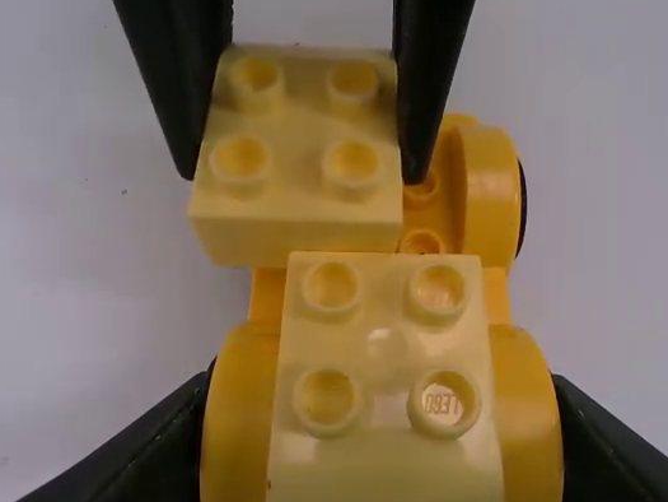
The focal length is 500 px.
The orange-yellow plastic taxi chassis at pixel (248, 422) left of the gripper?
Yes.
